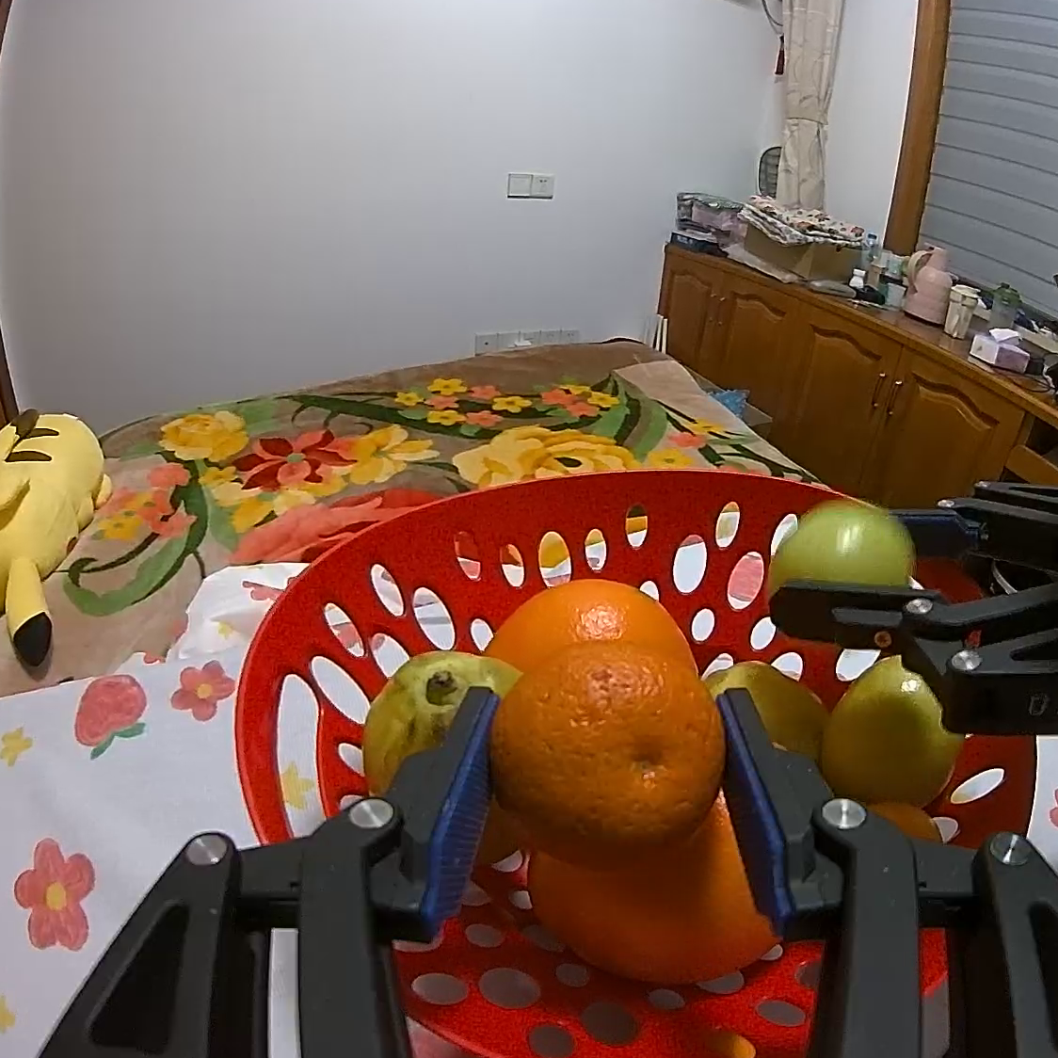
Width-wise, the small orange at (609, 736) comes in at 4.1 cm.
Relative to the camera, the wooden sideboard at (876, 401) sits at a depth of 140.2 cm.
